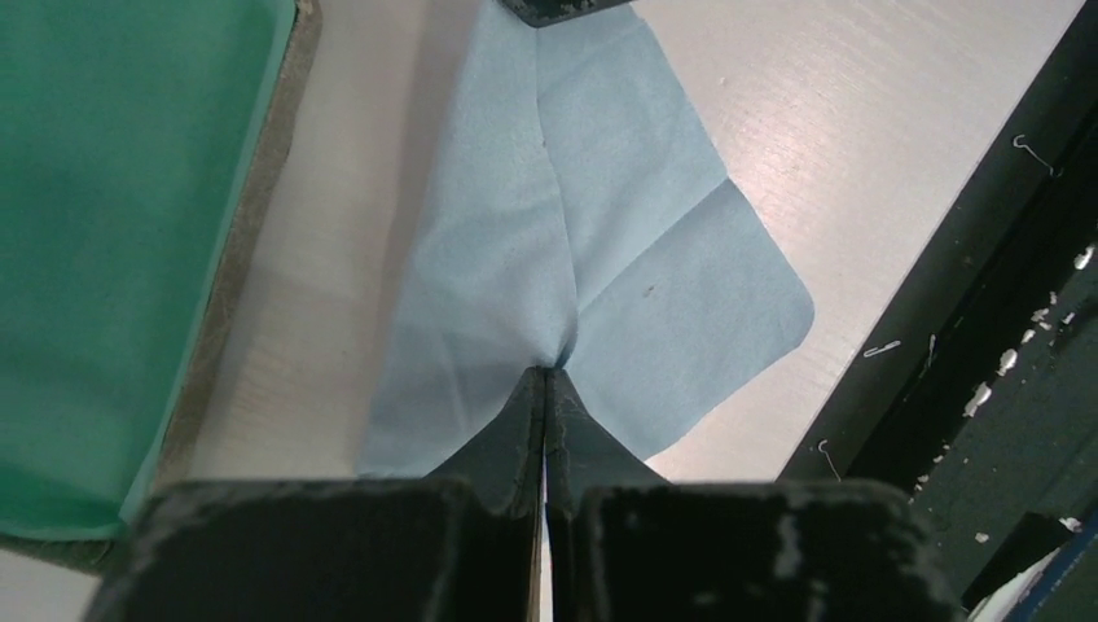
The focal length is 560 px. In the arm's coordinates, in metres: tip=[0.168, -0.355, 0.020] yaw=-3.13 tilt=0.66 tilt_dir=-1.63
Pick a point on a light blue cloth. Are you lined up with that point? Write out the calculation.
Light blue cloth: pixel (600, 266)
Going straight down, the gripper lands at: (544, 372)
Gap right in the picture ≈ 0.015 m
Gap up in the picture ≈ 0.030 m
Picture right, in the arm's axes = (cos(yaw), sin(yaw)) = (cos(-3.13), sin(-3.13)) = (-1.000, -0.012)
Picture up, in the arm's axes = (-sin(yaw), cos(yaw)) = (0.012, -1.000)
Move = gap right · picture right + gap up · picture up = 0.015 · (-1.000, -0.012) + 0.030 · (0.012, -1.000) = (-0.015, -0.030) m
Target = tip + move = (0.168, -0.355) + (-0.015, -0.030) = (0.153, -0.385) m
Distance to move = √((-0.015)² + (-0.030)²) = 0.034 m
Lined up (within 0.02 m)? 0.034 ≥ 0.02, so no
